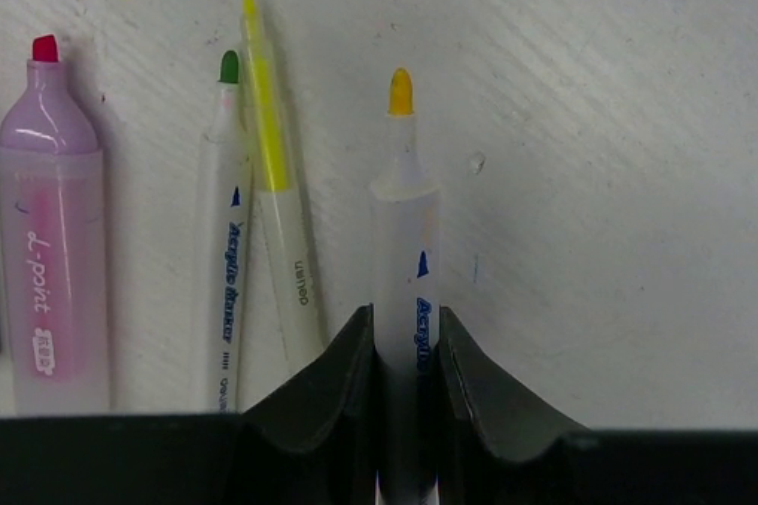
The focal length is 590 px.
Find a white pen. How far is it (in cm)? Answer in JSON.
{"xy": [222, 210], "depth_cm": 14.2}
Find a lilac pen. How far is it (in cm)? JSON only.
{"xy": [49, 169], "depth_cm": 13.3}
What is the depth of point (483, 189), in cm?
14.6
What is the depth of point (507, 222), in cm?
14.8
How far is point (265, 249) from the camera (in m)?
0.152
